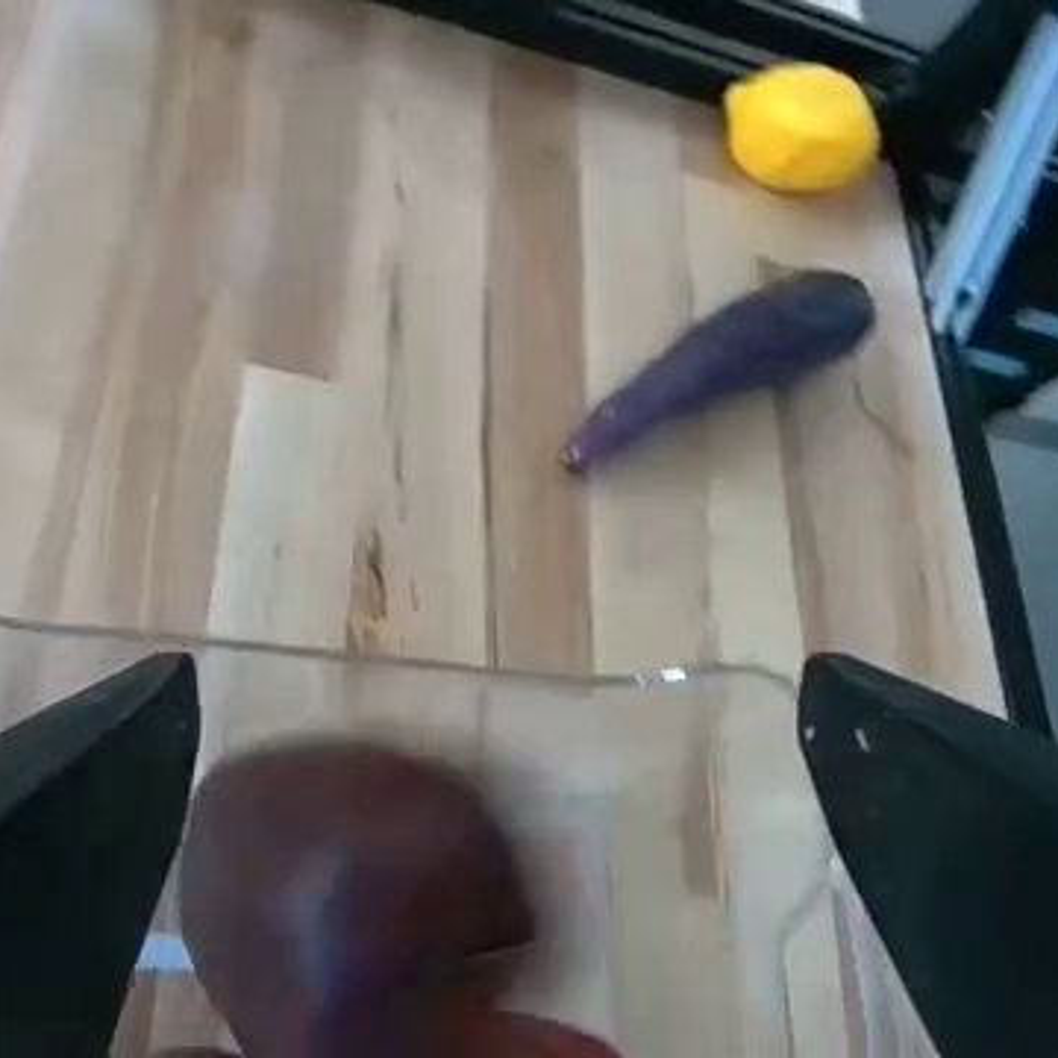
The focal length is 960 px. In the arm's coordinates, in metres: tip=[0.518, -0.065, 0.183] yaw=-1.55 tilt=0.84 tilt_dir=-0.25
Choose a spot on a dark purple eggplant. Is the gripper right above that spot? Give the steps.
Dark purple eggplant: pixel (800, 321)
Spot straight below the gripper: (277, 884)
Gap right in the image ≈ 0.194 m
Gap up in the image ≈ 0.216 m
Image right, in the arm's axes = (cos(yaw), sin(yaw)) = (cos(-1.55), sin(-1.55)) = (0.021, -1.000)
Image up, in the arm's axes = (-sin(yaw), cos(yaw)) = (1.000, 0.021)
Move = gap right · image right + gap up · image up = 0.194 · (0.021, -1.000) + 0.216 · (1.000, 0.021) = (0.220, -0.189) m
Goal = tip + move = (0.518, -0.065) + (0.220, -0.189) = (0.738, -0.254) m
Length of the move = √(0.220² + (-0.189)²) = 0.290 m
Lined up (within 0.02 m)? 0.290 ≥ 0.02, so no
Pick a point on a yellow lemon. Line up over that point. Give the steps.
Yellow lemon: pixel (800, 116)
Spot straight below the gripper: (277, 884)
Gap right in the image ≈ 0.211 m
Gap up in the image ≈ 0.331 m
Image right, in the arm's axes = (cos(yaw), sin(yaw)) = (cos(-1.55), sin(-1.55)) = (0.021, -1.000)
Image up, in the arm's axes = (-sin(yaw), cos(yaw)) = (1.000, 0.021)
Move = gap right · image right + gap up · image up = 0.211 · (0.021, -1.000) + 0.331 · (1.000, 0.021) = (0.335, -0.204) m
Goal = tip + move = (0.518, -0.065) + (0.335, -0.204) = (0.853, -0.269) m
Length of the move = √(0.335² + (-0.204)²) = 0.392 m
Lined up already (within 0.02 m)? 0.392 ≥ 0.02, so no
